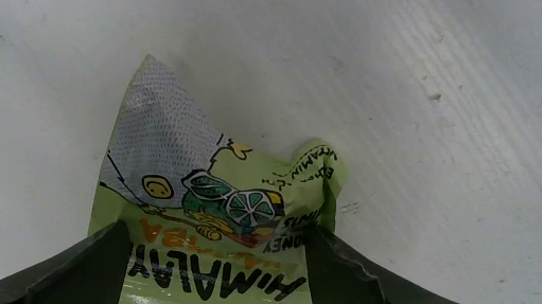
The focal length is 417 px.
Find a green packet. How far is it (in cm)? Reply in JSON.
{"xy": [213, 235], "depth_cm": 13.9}
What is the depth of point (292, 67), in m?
0.132
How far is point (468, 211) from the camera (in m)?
0.134
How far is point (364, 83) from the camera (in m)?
0.128
